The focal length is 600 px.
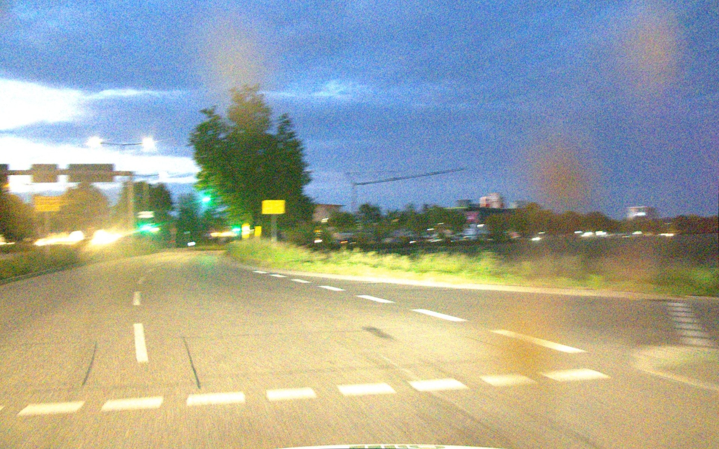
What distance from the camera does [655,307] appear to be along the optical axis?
11.2 m

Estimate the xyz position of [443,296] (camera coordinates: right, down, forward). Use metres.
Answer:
(1.75, 1.61, 13.56)

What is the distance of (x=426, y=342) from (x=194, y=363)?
3.00m

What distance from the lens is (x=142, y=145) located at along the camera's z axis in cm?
4666

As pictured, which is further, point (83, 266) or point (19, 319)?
point (83, 266)

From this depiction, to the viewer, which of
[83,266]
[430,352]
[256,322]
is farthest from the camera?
[83,266]

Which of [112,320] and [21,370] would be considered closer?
[21,370]

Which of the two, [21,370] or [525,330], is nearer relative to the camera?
[21,370]

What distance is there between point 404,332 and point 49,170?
54439 mm

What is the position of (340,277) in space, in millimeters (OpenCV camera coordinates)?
(-810, 1771, 19820)

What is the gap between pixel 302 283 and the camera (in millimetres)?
17897

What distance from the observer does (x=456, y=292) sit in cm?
1455

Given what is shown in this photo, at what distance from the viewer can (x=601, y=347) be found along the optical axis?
7.39 m

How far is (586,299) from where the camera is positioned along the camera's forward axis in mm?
12848

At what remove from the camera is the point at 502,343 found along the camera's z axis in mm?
7910

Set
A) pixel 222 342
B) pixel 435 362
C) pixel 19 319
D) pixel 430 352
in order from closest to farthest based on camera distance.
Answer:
pixel 435 362
pixel 430 352
pixel 222 342
pixel 19 319

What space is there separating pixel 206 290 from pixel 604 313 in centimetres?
1014

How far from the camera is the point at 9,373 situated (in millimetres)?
6792

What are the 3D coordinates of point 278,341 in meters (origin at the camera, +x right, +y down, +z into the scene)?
(-1.20, 1.59, 8.32)

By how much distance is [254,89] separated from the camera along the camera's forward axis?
43802 mm

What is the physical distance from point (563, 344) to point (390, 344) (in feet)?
7.30

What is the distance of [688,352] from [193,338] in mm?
6364

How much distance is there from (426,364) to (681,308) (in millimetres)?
6515
